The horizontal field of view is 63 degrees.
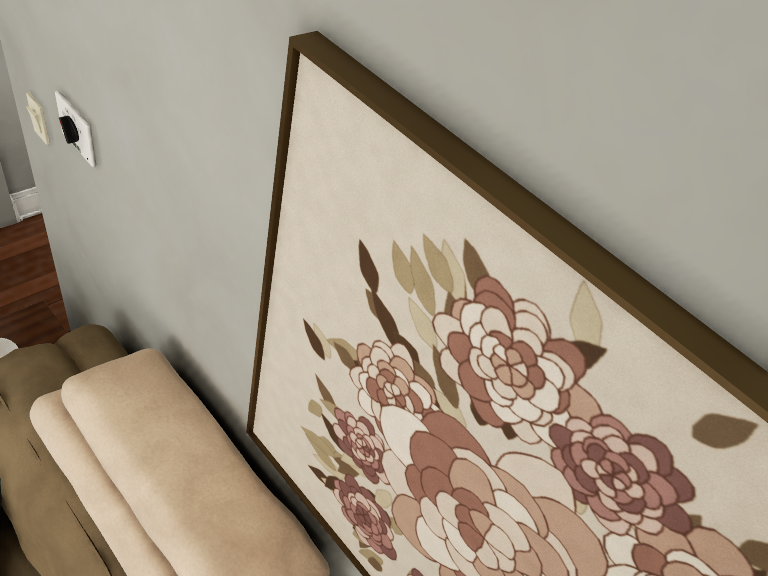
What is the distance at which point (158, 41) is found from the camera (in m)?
0.995

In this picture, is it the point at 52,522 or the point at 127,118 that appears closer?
the point at 127,118

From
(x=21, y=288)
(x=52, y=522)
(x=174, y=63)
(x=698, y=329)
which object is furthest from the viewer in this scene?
(x=21, y=288)

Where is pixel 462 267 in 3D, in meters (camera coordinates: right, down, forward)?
(0.082, -0.021, 0.655)

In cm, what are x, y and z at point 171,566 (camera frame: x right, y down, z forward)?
(-42.0, 55.0, 124.2)

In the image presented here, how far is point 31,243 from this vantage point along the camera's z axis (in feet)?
9.395

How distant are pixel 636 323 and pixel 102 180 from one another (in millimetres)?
1300

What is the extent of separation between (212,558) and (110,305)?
0.945 metres

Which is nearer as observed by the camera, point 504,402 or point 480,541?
point 504,402

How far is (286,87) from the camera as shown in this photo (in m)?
0.735

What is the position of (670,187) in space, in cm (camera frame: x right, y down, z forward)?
(22.5, -7.9, 49.4)

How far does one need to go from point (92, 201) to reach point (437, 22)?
4.130ft

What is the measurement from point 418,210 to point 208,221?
1.920 feet

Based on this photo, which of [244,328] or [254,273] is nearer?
[254,273]

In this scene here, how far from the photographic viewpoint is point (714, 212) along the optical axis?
1.566 ft

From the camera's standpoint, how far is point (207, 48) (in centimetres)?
90.0

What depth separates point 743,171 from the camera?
0.451 metres

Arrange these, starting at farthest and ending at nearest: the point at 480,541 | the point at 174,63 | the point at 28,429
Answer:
the point at 28,429 → the point at 174,63 → the point at 480,541

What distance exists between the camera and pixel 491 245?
612 mm

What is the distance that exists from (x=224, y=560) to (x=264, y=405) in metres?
0.302

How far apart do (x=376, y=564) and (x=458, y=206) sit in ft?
2.548

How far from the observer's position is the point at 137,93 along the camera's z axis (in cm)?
112.9

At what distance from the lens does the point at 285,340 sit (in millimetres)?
1028
